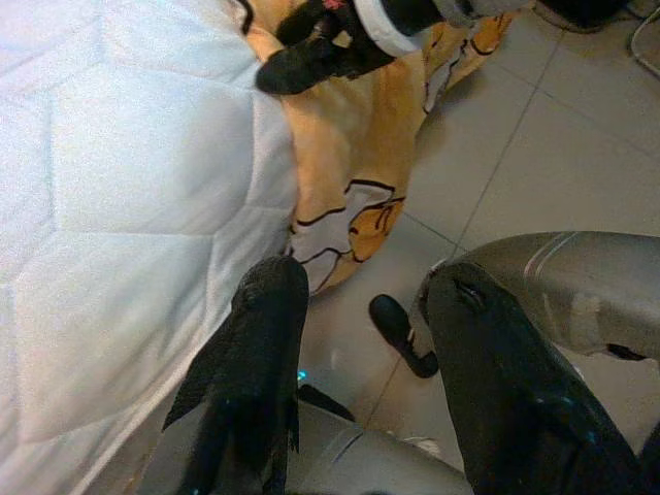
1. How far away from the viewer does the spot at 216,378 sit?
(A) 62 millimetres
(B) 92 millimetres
A
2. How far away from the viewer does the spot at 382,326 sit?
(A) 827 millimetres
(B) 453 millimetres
A
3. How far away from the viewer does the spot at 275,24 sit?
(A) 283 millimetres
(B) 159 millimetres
A
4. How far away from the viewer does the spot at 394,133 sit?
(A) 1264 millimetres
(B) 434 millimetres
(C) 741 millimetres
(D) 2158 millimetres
B
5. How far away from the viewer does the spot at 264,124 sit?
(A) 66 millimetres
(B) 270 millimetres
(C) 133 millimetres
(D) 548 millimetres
B
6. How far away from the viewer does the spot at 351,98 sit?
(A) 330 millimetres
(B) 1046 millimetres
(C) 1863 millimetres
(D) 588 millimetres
A
